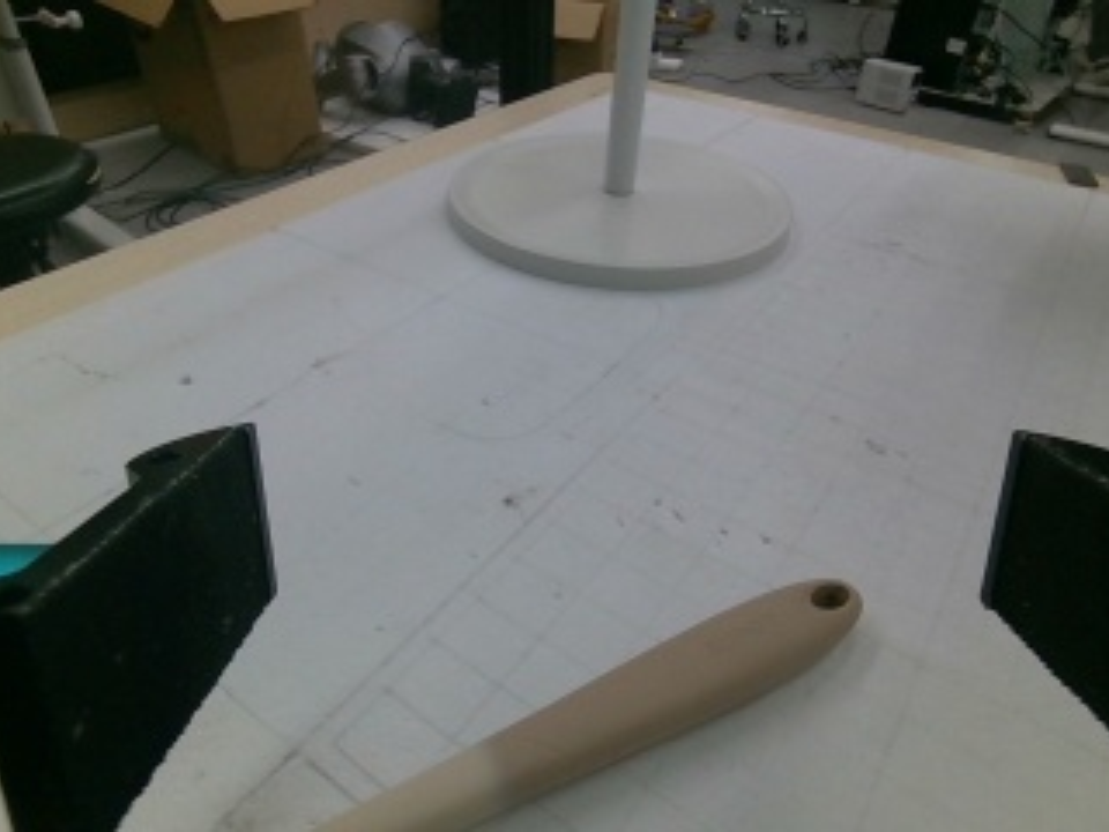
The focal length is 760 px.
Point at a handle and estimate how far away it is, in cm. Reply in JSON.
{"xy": [753, 650], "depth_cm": 20.5}
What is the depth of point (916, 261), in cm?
42.6
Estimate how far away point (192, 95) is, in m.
2.059
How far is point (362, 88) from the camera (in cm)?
234.3
